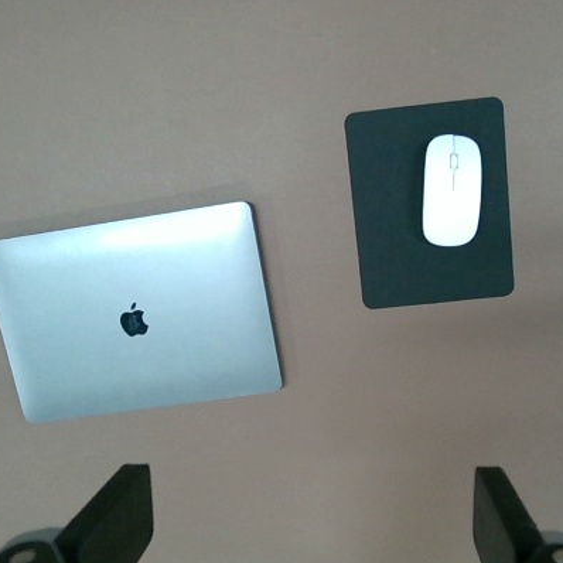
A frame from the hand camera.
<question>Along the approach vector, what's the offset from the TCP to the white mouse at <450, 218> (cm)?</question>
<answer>Around 40.6 cm.</answer>
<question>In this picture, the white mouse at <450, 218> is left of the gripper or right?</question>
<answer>Right.</answer>
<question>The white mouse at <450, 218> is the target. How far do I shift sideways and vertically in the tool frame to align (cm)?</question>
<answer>11.5 cm right, then 9.8 cm up.</answer>
